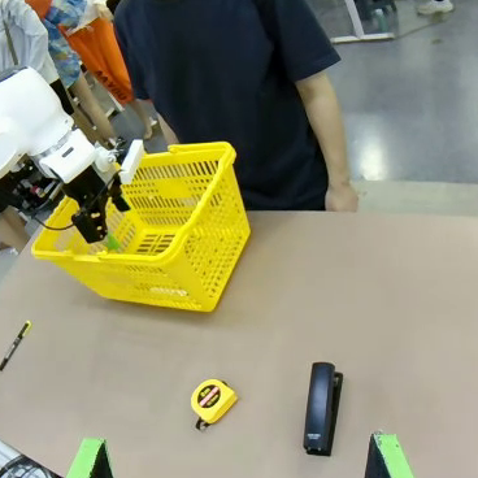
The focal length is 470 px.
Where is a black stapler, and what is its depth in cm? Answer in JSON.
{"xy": [322, 407], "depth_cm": 57.5}
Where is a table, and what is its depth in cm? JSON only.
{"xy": [402, 303], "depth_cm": 66.4}
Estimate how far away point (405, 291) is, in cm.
67.1
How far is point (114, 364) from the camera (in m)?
0.825
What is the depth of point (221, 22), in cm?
75.8
